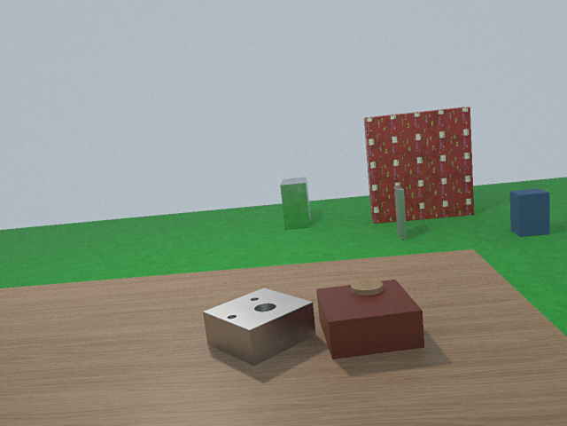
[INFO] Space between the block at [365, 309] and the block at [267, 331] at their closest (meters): 0.01
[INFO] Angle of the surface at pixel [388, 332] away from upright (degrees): 0
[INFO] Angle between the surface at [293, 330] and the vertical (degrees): 0
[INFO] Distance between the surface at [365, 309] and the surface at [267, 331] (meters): 0.13
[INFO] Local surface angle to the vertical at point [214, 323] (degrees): 0
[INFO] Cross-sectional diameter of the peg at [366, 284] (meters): 0.05
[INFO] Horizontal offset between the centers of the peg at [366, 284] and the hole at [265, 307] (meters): 0.15
